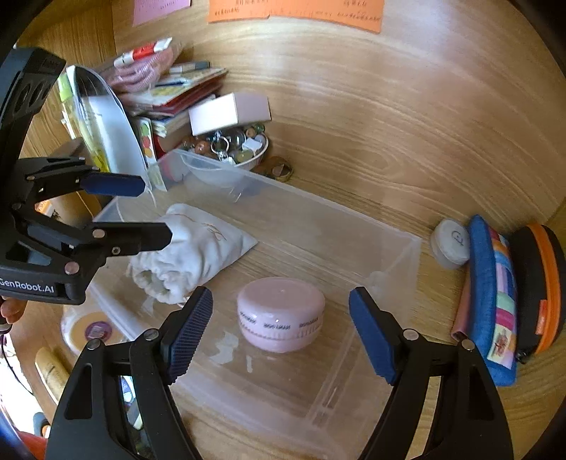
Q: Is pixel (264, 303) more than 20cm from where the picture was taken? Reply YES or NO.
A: NO
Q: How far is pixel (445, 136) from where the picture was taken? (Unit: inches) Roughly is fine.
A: 7in
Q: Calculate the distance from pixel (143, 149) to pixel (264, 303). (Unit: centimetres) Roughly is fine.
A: 24cm
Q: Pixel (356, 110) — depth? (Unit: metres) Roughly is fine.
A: 0.20m
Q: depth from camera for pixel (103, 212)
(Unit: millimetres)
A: 152mm
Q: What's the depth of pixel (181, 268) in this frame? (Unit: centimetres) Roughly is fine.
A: 16cm
